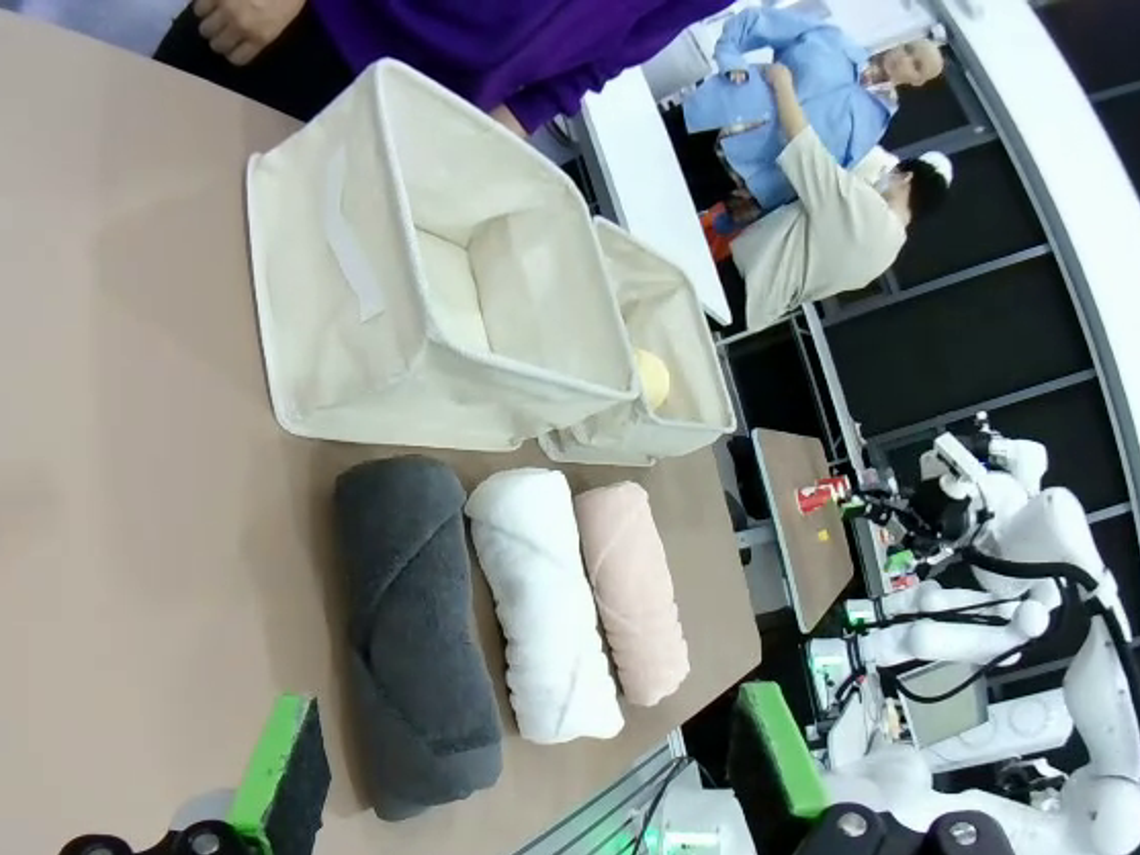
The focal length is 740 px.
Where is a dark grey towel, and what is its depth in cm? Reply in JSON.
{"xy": [408, 637], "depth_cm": 41.6}
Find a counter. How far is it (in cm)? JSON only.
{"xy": [52, 514], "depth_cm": 30.8}
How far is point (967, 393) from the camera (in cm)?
335.2
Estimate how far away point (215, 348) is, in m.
0.42
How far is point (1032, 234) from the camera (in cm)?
298.8
